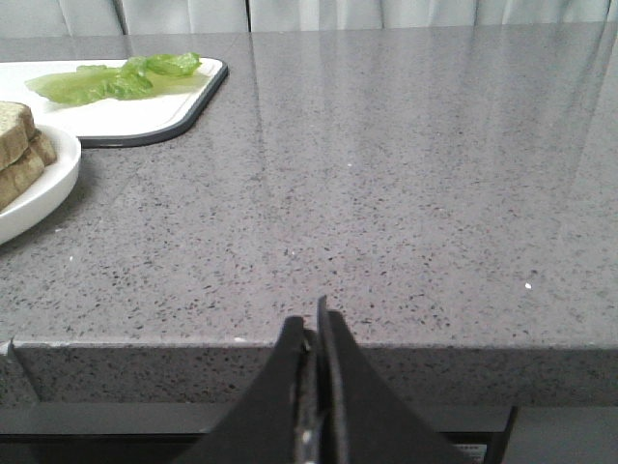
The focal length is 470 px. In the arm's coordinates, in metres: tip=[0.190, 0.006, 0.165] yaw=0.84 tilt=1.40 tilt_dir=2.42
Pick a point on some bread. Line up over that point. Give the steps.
Bread: pixel (26, 150)
Where the gripper would land: below the picture
Gap right in the picture ≈ -0.187 m
Gap up in the picture ≈ 0.210 m
Picture right, in the arm's axes = (cos(yaw), sin(yaw)) = (cos(0.84), sin(0.84)) = (0.667, 0.745)
Picture up, in the arm's axes = (-sin(yaw), cos(yaw)) = (-0.745, 0.667)
Move = gap right × picture right + gap up × picture up = -0.187 × (0.667, 0.745) + 0.210 × (-0.745, 0.667) = (-0.281, 0.001) m
Goal = tip + move = (0.190, 0.006) + (-0.281, 0.001) = (-0.091, 0.007) m
Length of the move = √((-0.281)² + 0.001²) = 0.281 m
Lined up to begin with (within 0.02 m)? 0.281 ≥ 0.02, so no
